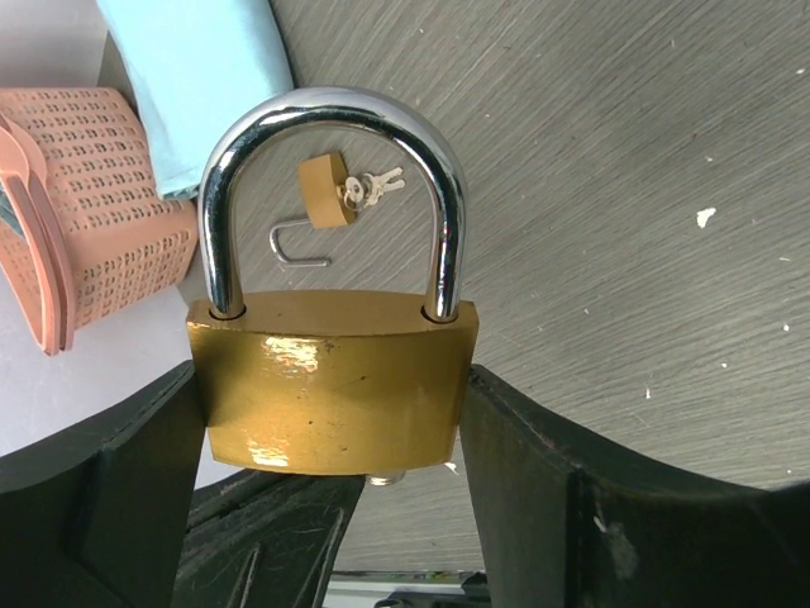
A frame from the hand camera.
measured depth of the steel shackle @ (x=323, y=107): 10.0 cm
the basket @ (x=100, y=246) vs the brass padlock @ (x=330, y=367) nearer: the brass padlock
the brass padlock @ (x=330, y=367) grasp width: 5.5 cm
